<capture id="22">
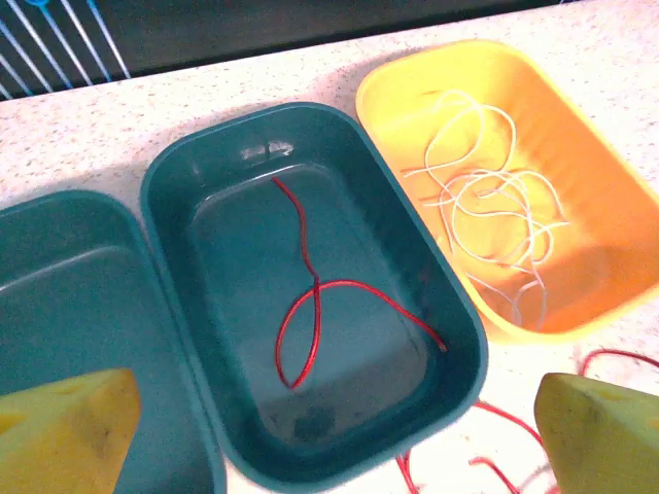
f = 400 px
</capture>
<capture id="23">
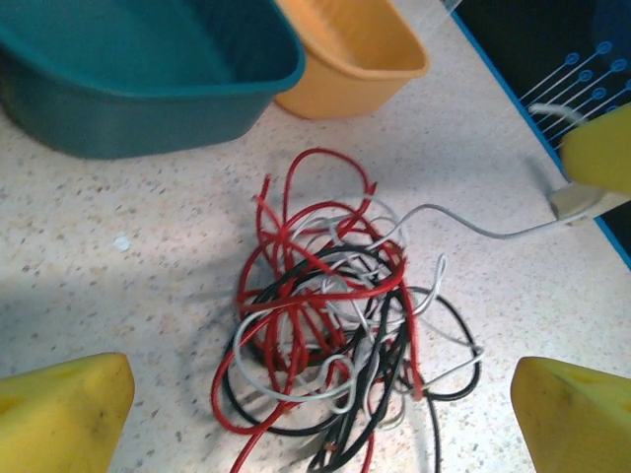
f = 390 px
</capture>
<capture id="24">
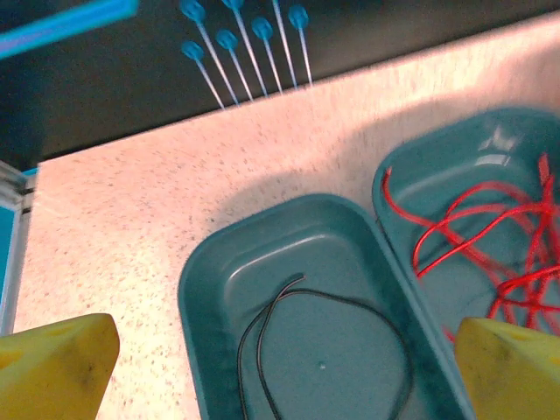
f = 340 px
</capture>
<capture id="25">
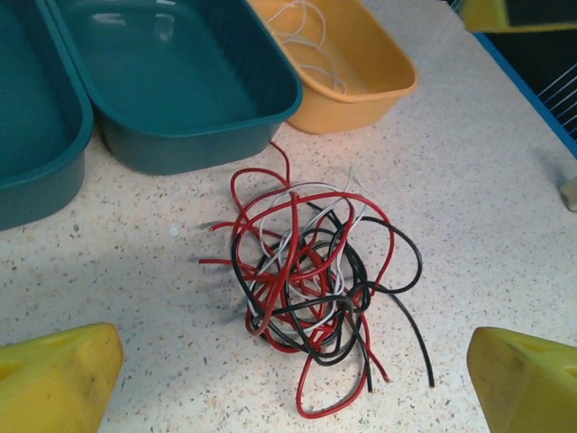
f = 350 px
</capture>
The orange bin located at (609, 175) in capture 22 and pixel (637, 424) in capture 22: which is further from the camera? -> the orange bin located at (609, 175) in capture 22
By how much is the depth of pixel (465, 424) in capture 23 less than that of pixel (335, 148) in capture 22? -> 7.5 cm
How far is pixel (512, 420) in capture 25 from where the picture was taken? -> 7.6 cm
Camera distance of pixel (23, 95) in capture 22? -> 38.1 cm
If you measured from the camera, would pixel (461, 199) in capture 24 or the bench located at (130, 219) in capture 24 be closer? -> pixel (461, 199) in capture 24
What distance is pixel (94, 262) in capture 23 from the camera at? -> 17.9 cm
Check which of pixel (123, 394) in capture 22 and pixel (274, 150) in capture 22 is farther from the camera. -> pixel (274, 150) in capture 22
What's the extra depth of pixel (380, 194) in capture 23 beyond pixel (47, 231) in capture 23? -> 14.7 cm
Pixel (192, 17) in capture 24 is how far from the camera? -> 30.9 cm
